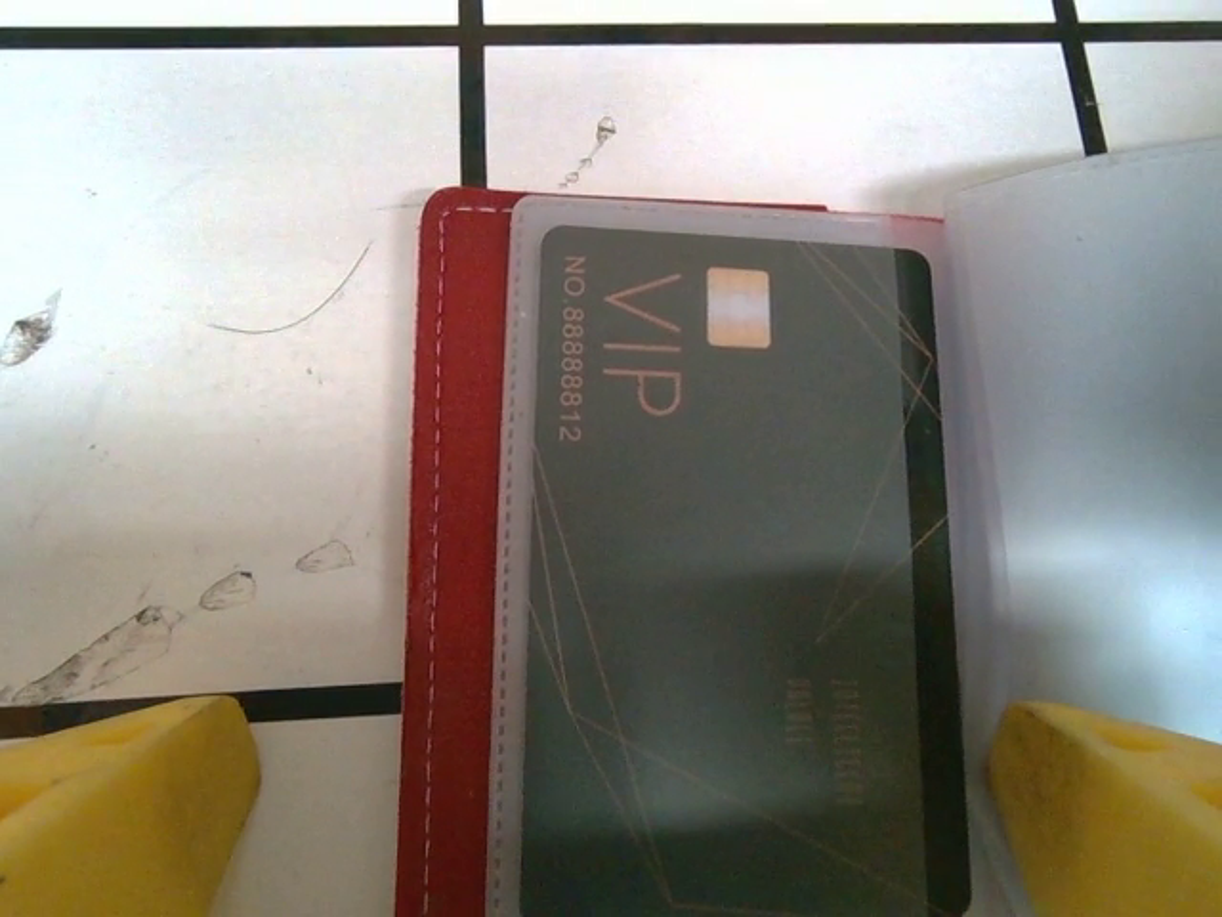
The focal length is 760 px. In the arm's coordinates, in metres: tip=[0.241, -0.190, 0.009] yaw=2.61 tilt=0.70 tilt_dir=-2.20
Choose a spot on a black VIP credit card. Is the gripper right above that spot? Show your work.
Black VIP credit card: pixel (745, 749)
Spot straight below the gripper: (618, 738)
Error right in the picture ≈ 0.014 m
Error up in the picture ≈ -0.001 m
Picture right, in the arm's axes = (cos(yaw), sin(yaw)) = (cos(2.61), sin(2.61)) = (-0.862, 0.507)
Picture up, in the arm's axes = (-sin(yaw), cos(yaw)) = (-0.507, -0.862)
Move = error right × picture right + error up × picture up = 0.014 × (-0.862, 0.507) + (-0.001) × (-0.507, -0.862) = (-0.012, 0.008) m
New position = tip + move = (0.241, -0.190) + (-0.012, 0.008) = (0.229, -0.182) m
Length of the move = √((-0.012)² + 0.008²) = 0.014 m
Lined up (within 0.02 m)? 0.014 < 0.02, so yes
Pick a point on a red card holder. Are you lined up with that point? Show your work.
Red card holder: pixel (464, 224)
Spot straight below the gripper: (618, 738)
Error right in the picture ≈ -0.022 m
Error up in the picture ≈ 0.067 m
Picture right, in the arm's axes = (cos(yaw), sin(yaw)) = (cos(2.61), sin(2.61)) = (-0.862, 0.507)
Picture up, in the arm's axes = (-sin(yaw), cos(yaw)) = (-0.507, -0.862)
Move = error right × picture right + error up × picture up = -0.022 × (-0.862, 0.507) + 0.067 × (-0.507, -0.862) = (-0.015, -0.069) m
New position = tip + move = (0.241, -0.190) + (-0.015, -0.069) = (0.226, -0.259) m
Length of the move = √((-0.015)² + (-0.069)²) = 0.071 m
Lined up (within 0.02 m)? 0.071 ≥ 0.02, so no
